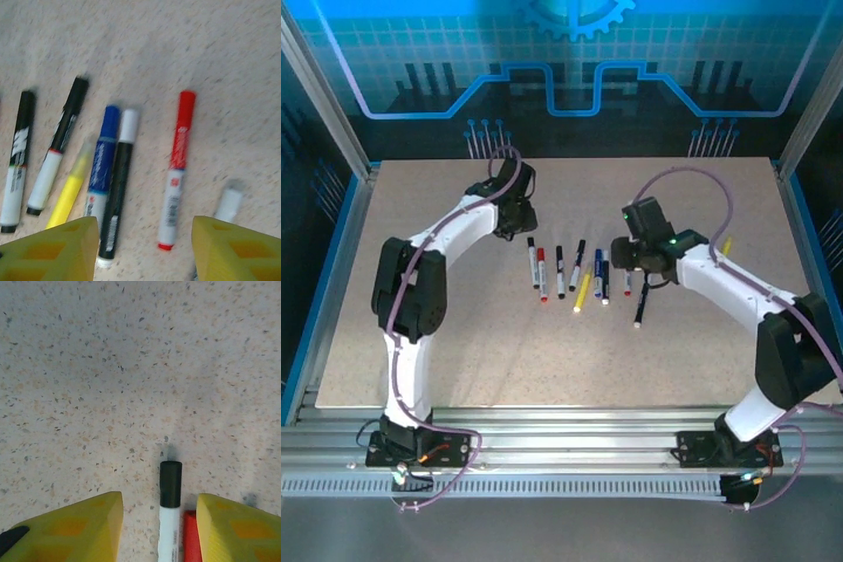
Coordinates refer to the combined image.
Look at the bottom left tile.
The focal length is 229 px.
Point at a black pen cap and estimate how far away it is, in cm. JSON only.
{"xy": [171, 483], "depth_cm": 15.7}
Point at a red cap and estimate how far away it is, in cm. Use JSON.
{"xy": [190, 537], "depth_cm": 16.0}
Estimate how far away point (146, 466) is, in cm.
16.9
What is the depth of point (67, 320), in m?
0.163
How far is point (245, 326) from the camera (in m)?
0.184
